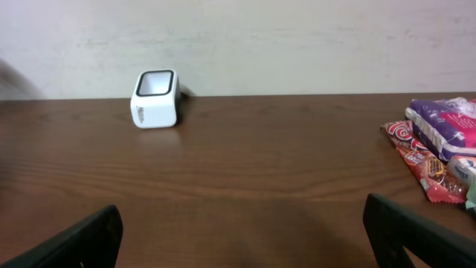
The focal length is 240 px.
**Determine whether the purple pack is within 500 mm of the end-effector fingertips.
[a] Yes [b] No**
[a] Yes

